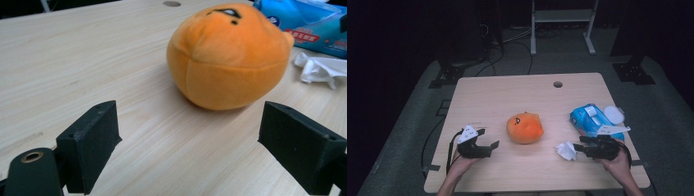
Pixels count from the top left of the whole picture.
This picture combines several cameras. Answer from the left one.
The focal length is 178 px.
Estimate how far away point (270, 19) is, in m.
0.345
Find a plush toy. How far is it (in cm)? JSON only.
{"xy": [229, 53], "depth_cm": 14.5}
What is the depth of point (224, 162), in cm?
17.2
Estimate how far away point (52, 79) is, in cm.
23.5
